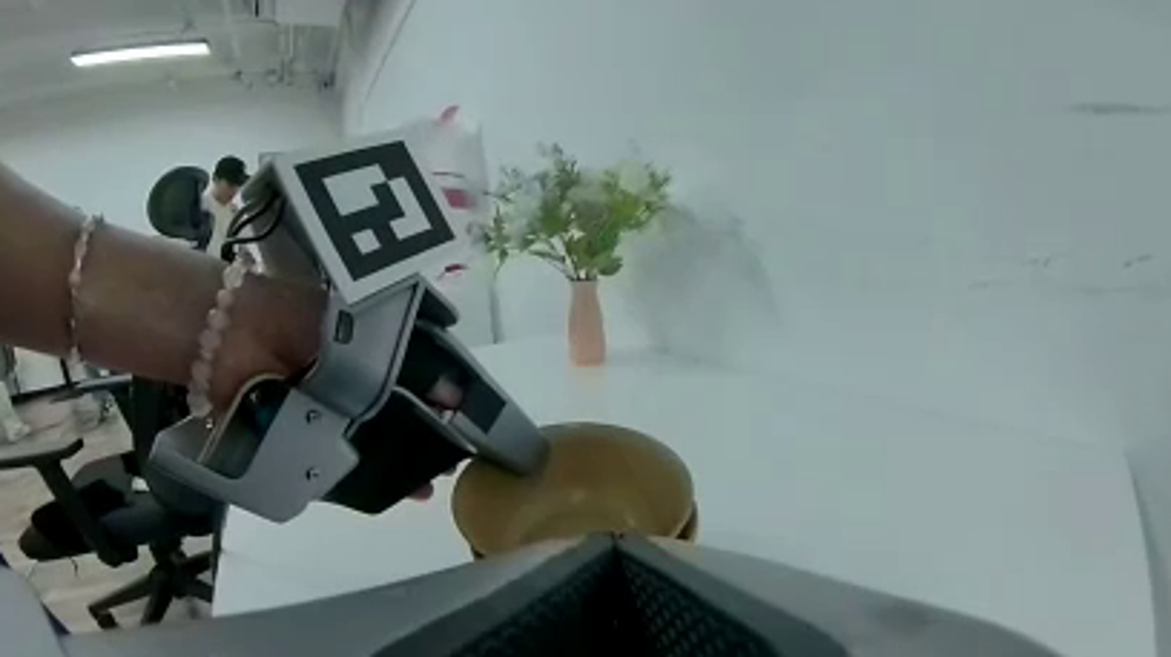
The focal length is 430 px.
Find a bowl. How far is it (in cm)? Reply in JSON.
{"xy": [607, 480], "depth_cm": 24.2}
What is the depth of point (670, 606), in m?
0.08
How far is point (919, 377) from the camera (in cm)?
41.1
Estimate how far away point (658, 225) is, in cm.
68.6
